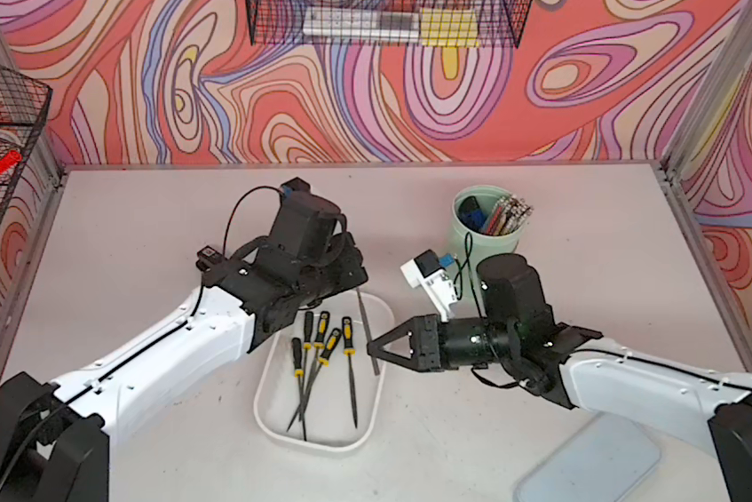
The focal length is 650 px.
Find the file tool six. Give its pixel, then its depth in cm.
(324, 360), 96.7 cm
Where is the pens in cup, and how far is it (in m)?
(505, 216), 0.920 m
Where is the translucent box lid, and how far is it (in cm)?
(602, 458), 85.3 cm
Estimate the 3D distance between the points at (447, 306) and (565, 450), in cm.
28.1
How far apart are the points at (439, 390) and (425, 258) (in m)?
0.24
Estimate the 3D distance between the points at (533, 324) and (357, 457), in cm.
32.5
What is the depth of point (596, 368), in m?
0.62
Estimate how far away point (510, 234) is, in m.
0.93
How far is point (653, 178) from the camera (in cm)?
122.4
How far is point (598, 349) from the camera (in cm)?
64.0
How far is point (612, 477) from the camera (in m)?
0.84
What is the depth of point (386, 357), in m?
0.80
